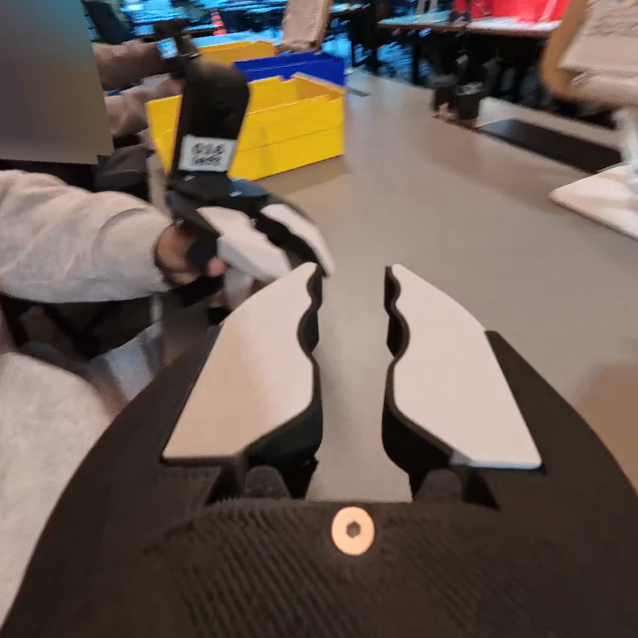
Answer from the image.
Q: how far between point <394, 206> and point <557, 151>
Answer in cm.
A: 31.2
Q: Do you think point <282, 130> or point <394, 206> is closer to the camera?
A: point <394, 206>
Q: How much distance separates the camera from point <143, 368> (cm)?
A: 40.9
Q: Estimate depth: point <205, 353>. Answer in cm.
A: 9.1
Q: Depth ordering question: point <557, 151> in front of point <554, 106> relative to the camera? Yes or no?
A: Yes
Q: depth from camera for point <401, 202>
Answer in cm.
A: 45.9
